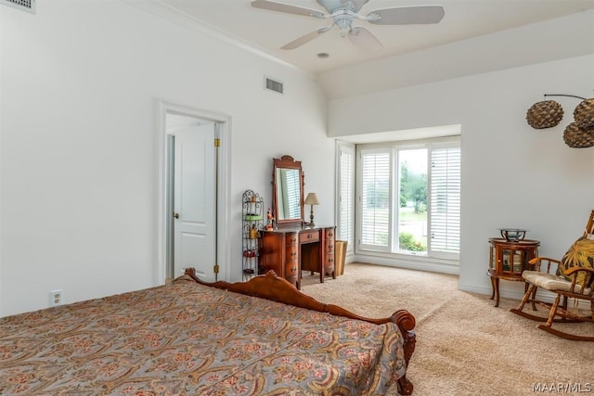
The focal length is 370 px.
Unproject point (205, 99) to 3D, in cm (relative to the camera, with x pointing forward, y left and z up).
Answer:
(415, 104, 111)

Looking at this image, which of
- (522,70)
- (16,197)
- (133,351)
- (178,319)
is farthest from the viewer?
(522,70)

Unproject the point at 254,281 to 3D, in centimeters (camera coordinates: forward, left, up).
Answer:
(253, 29, -58)

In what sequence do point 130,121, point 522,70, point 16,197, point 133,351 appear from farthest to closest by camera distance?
point 522,70 > point 130,121 > point 16,197 > point 133,351

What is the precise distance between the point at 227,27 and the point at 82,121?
1.91 metres

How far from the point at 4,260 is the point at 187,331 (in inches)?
72.2

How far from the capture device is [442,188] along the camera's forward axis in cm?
587

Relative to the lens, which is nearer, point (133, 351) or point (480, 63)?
point (133, 351)

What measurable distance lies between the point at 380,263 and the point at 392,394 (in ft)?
14.3

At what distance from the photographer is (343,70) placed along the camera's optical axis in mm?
5496

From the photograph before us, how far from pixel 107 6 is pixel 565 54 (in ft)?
15.7

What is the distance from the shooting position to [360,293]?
182 inches

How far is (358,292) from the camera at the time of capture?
4668 mm

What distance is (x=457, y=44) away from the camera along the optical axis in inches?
176

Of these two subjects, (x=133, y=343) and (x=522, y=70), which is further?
(x=522, y=70)

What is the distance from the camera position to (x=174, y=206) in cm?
500

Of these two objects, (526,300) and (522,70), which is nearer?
(526,300)

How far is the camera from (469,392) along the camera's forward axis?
229 centimetres

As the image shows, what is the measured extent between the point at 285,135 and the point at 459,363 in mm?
3590

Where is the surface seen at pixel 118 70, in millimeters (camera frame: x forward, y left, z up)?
(3375, 1644, 1170)

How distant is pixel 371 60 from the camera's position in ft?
16.9

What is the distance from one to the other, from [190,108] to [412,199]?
13.3 ft

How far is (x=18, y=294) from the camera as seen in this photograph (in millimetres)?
2768
